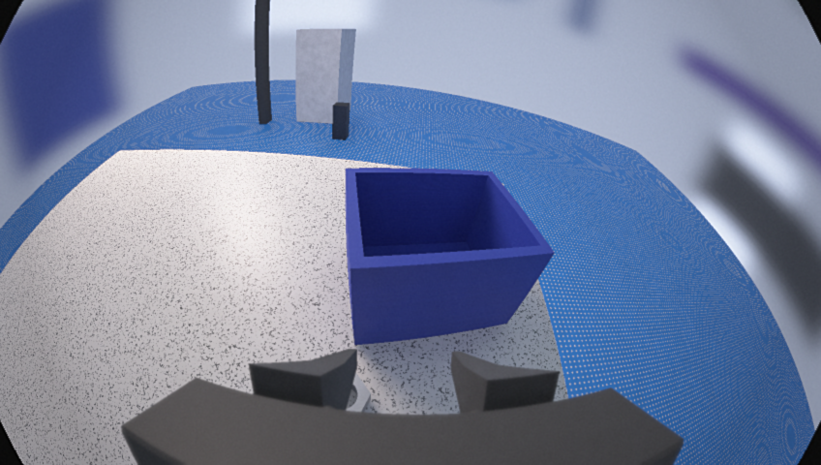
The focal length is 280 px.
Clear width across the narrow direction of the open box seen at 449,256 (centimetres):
8.9 centimetres
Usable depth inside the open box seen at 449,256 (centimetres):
8.0 centimetres
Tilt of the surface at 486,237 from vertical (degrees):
0°
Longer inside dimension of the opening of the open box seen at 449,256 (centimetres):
11.4 centimetres
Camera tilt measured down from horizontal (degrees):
40°
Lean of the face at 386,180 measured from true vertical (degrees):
0°
